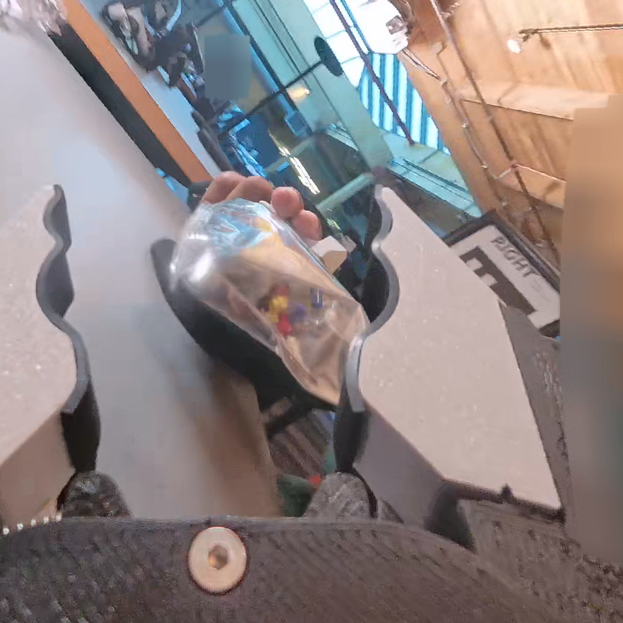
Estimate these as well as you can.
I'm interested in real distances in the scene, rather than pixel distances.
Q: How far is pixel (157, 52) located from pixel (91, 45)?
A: About 31.6 cm.
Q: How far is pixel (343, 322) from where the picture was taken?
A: About 19.7 cm.
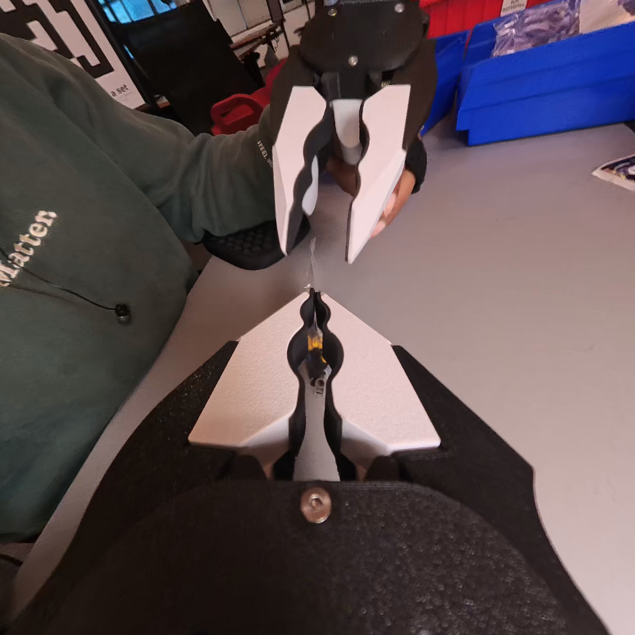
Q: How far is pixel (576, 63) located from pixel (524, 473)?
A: About 44.2 cm.
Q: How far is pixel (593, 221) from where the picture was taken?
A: About 26.0 cm.
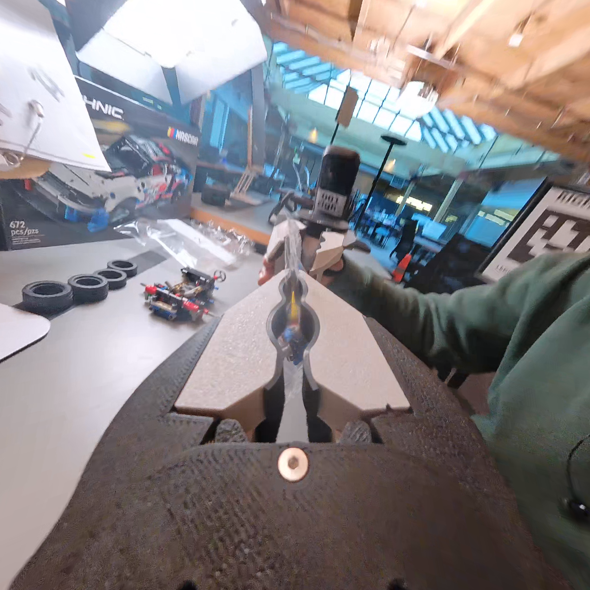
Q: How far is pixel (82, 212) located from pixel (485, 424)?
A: About 73.3 cm.
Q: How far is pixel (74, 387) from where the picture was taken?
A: About 23.3 cm.
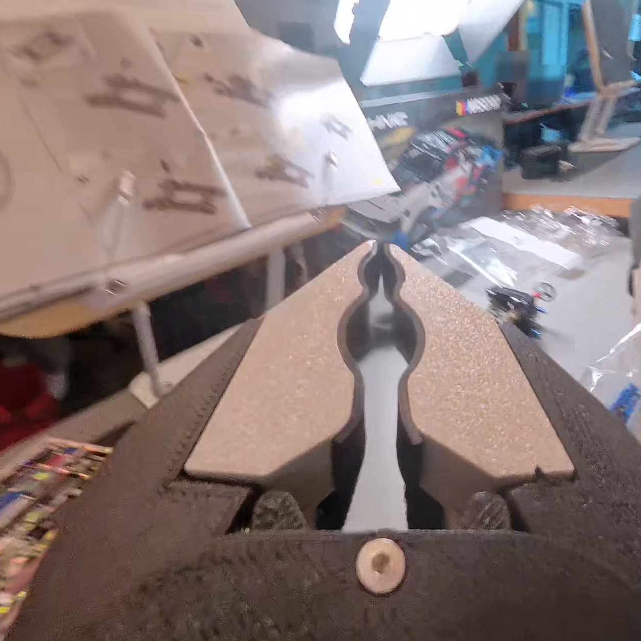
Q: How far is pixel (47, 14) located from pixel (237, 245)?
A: About 22.1 cm.
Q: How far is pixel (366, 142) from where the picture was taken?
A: About 51.0 cm.
